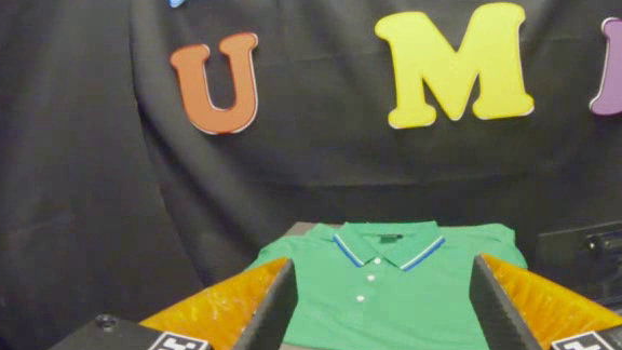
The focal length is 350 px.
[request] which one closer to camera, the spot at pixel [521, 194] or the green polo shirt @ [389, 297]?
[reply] the green polo shirt @ [389, 297]
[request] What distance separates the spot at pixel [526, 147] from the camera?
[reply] 783 mm
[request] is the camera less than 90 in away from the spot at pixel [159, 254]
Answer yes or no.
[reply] yes
